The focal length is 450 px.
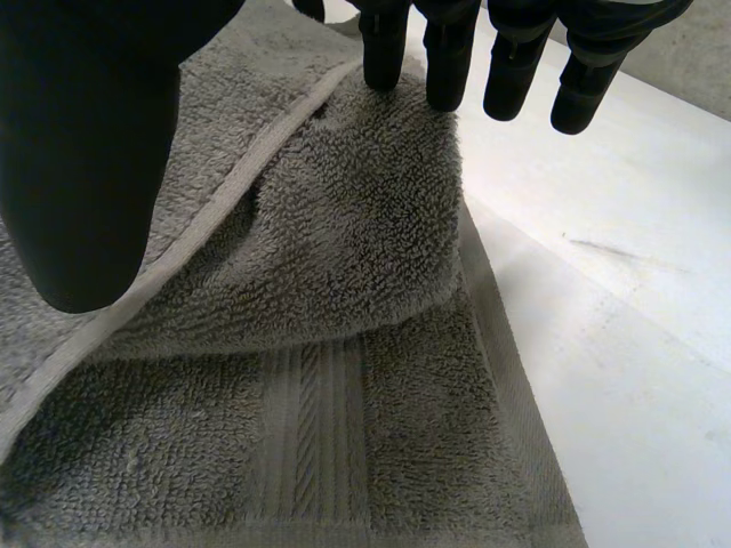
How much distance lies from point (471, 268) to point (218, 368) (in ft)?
0.436

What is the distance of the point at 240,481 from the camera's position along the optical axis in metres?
0.121

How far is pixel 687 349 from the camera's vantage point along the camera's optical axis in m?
0.221

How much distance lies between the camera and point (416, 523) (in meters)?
0.136

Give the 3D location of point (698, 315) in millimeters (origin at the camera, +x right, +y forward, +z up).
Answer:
(185, 244, -25)

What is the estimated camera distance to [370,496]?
13.8cm

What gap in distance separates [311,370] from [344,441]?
2.4cm

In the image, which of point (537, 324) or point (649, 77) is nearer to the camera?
point (537, 324)

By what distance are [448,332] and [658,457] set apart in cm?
9.5

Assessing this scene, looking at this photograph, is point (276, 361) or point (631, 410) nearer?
point (276, 361)

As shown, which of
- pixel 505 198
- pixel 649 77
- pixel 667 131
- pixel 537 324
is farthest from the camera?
pixel 649 77

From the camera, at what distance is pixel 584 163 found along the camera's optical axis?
35.7cm

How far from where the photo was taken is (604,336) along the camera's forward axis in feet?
0.705

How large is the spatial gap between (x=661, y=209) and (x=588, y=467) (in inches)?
9.74

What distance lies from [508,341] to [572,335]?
4.0cm

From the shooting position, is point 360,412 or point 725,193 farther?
point 725,193

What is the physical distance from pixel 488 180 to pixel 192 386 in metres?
0.233

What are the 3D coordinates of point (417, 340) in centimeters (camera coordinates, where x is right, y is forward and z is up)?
(1.9, 15.6, -2.4)

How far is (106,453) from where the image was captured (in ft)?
0.378

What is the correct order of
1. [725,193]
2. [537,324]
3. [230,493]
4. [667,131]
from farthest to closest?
1. [667,131]
2. [725,193]
3. [537,324]
4. [230,493]

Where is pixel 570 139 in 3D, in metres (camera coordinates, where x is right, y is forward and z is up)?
(0.180, 0.386, 0.113)

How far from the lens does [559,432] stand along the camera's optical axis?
17.0 cm

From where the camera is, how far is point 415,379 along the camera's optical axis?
147mm
